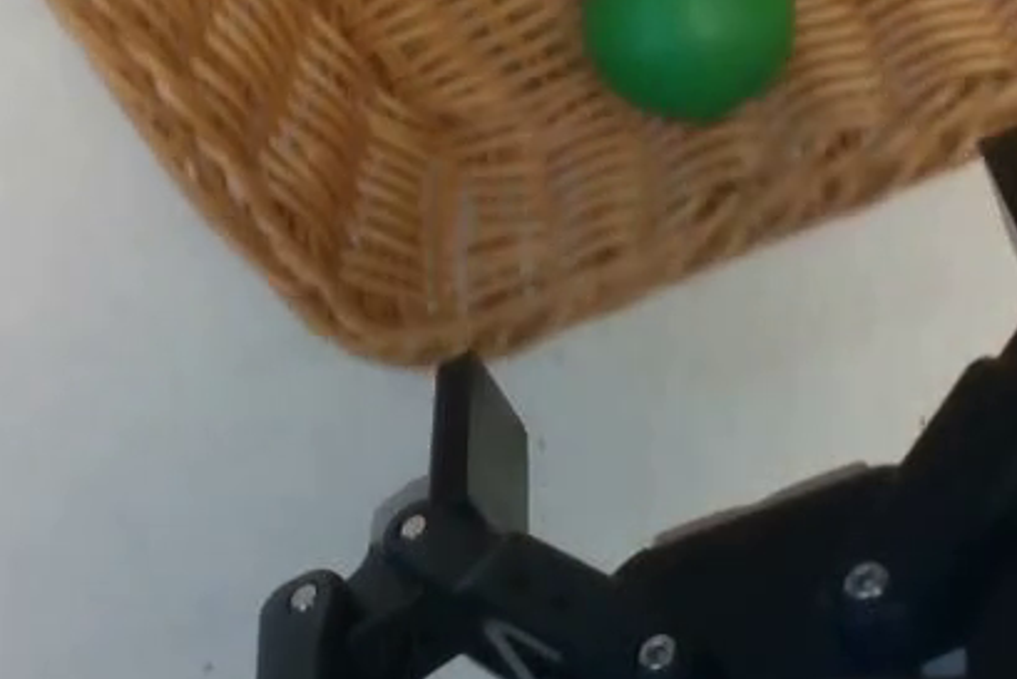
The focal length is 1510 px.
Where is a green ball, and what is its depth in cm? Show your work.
Pixel: (687, 13)
Edges: (583, 12), (794, 12)
Span in pixels = 794 - 583 = 211 px
Real span: about 4.3 cm
Depth = focal length * real span / span in pixels = 1510 * 4.3 / 211 = 30.8 cm
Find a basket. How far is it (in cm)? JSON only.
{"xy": [334, 38], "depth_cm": 33.6}
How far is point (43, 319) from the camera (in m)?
0.413
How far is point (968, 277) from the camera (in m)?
0.388
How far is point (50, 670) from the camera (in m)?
0.497
